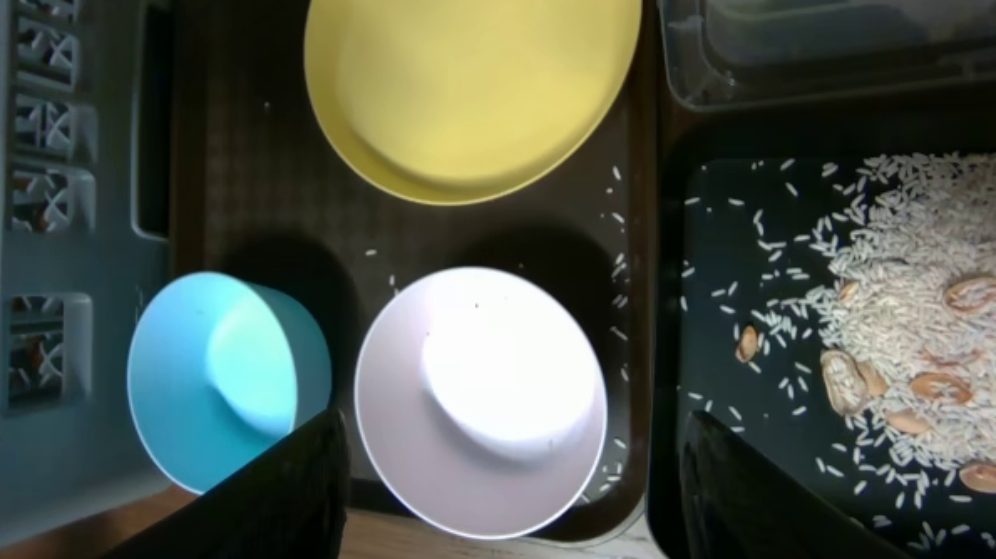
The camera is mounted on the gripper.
The black tray at pixel (973,119) — how much sideways and how much up or down to line up? Answer: Right: 0.189 metres / up: 0.032 metres.
How far must I translate sideways so my jaws align with the white bowl at pixel (477,380)? Answer: Left: 0.017 metres.
Looking down the gripper's axis, how far ahead of the tips is the white bowl at pixel (477,380)? Answer: Around 0.160 metres.
What's the approach-axis offset to the black tray at pixel (973,119) from the fingertips? Answer: Around 0.153 metres.
